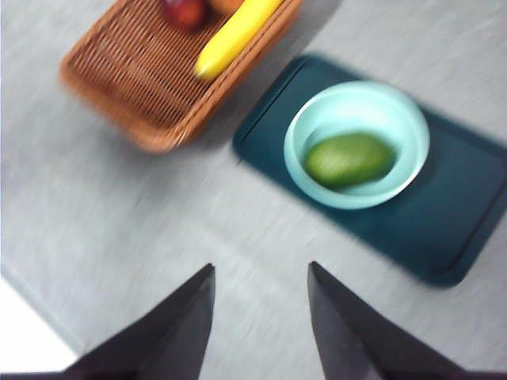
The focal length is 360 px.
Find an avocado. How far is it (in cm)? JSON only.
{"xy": [348, 159], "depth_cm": 32.0}
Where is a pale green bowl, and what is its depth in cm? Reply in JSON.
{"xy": [356, 99], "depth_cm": 34.4}
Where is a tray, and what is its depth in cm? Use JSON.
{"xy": [459, 214], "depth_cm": 33.8}
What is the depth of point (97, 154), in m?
0.436
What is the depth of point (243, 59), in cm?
37.1
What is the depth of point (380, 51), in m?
0.411
